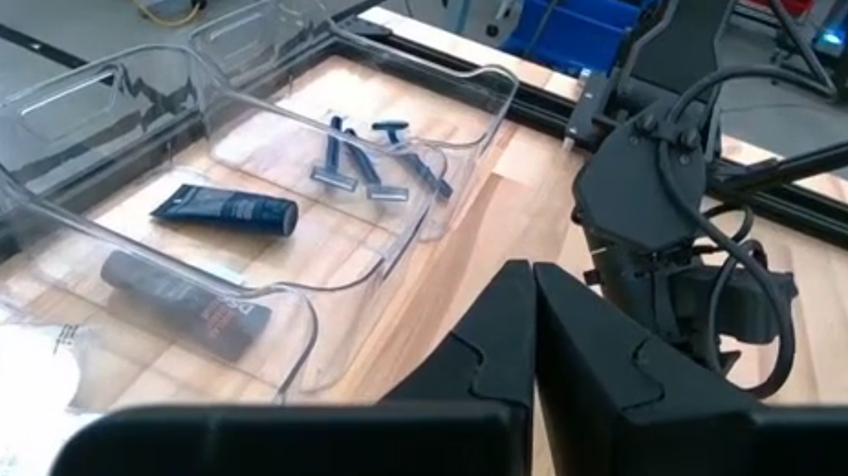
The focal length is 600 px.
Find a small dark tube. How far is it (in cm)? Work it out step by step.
Position in the image: (228, 209)
Opposite edges: (167, 201), (298, 218)
Span in pixels = sqrt((298 - 167)^2 + (218 - 201)^2) = 132 px
Actual span: about 10.4 cm
Distance = focal length * actual span / span in pixels = 600 * 10.4 / 132 = 47.3 cm
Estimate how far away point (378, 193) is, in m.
0.529
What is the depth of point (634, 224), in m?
0.297
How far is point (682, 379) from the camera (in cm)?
6.4
